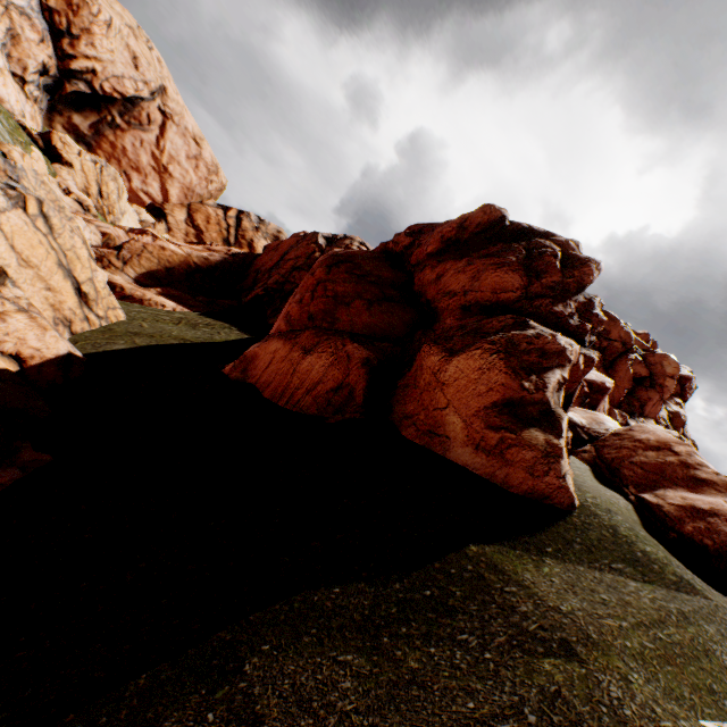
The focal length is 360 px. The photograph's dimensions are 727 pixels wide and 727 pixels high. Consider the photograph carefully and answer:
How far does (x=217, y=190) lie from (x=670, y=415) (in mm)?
82497

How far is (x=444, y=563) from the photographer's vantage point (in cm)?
455

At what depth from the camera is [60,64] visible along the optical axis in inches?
1531

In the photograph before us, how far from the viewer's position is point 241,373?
1306 centimetres

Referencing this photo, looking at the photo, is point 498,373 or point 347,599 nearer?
point 347,599

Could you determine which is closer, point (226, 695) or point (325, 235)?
point (226, 695)

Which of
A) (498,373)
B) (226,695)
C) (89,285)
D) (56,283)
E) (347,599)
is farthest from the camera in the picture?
(89,285)

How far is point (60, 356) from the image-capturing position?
13.4 metres

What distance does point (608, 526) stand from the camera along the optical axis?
5.18 metres

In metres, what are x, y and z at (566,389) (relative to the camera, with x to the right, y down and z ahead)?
(5.34, 0.67, 9.58)

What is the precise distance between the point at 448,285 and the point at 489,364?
14.0ft

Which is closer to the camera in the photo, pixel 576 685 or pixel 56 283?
pixel 576 685

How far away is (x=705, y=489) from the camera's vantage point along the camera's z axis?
6.18 meters

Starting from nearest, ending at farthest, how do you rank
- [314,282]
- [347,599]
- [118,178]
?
[347,599] < [314,282] < [118,178]

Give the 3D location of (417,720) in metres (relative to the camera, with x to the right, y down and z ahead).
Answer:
(0.41, 2.72, 2.77)

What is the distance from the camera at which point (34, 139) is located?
34.1 meters

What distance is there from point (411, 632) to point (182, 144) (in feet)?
214

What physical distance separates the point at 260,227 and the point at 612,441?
67.2 m

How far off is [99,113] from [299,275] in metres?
38.3

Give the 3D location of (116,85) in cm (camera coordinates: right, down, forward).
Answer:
(-2942, -3307, 4328)

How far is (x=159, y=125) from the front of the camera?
162ft

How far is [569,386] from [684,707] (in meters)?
7.47

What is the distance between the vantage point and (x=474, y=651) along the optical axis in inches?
131
